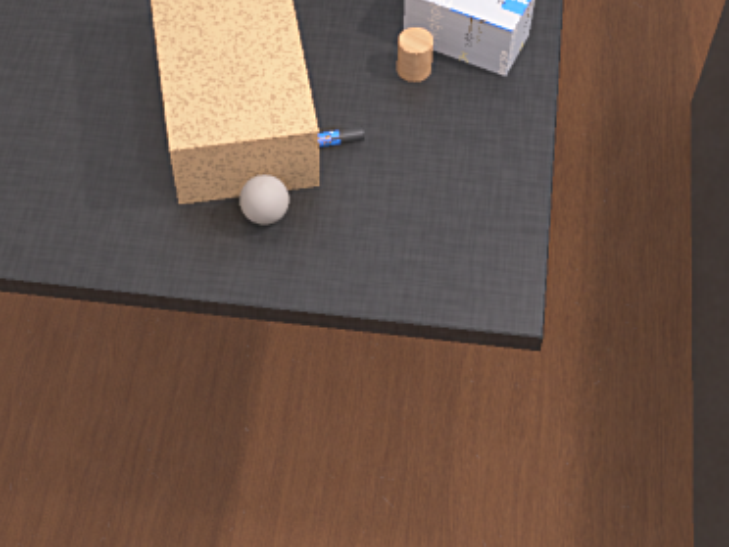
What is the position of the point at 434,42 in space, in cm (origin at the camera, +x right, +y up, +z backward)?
(7.8, 25.8, -150.6)

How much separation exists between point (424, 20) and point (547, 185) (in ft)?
0.773

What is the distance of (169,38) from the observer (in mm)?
1400

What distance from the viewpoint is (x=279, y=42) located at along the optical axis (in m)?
1.399

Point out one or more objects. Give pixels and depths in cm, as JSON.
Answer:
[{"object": "cylinder", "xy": [414, 53], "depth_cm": 145.3}, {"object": "box", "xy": [471, 12], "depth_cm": 145.0}, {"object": "ball", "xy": [263, 198], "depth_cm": 134.3}]

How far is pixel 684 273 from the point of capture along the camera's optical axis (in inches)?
93.11

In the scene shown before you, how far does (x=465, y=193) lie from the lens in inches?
55.44

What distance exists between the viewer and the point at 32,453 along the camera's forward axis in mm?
2153

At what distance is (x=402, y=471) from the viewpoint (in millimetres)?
2146

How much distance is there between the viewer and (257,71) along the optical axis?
137.7 centimetres

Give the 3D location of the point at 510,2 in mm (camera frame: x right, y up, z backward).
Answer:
(157, 292, -1459)

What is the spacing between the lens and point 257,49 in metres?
1.393
